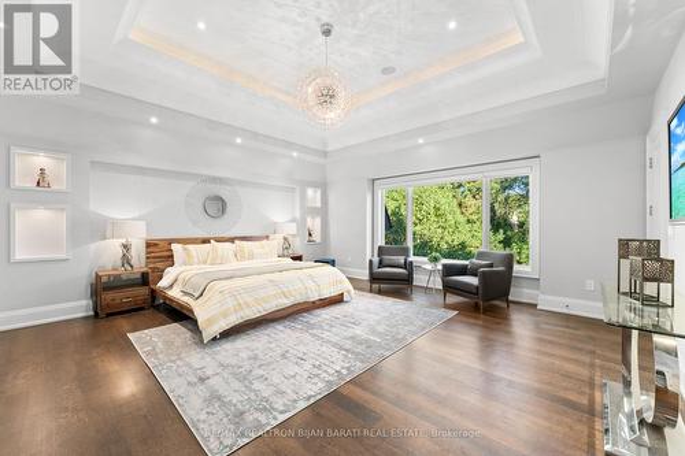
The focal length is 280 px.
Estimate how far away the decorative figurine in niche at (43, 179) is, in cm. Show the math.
Endpoints: (43, 167), (43, 188)
Physical span ≈ 27.9 cm
Span in pixels = 188 - 167 = 21 px
Depth = focal length × physical span / span in pixels = 280 × 27.9 / 21 = 372.0 cm
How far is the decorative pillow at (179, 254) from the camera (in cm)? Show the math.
Endpoints: (176, 243), (180, 266)
Physical span ≈ 38.0 cm
Span in pixels = √((180 - 176)² + (266 - 243)²) = 23 px
Depth = focal length × physical span / span in pixels = 280 × 38.0 / 23 = 462.6 cm
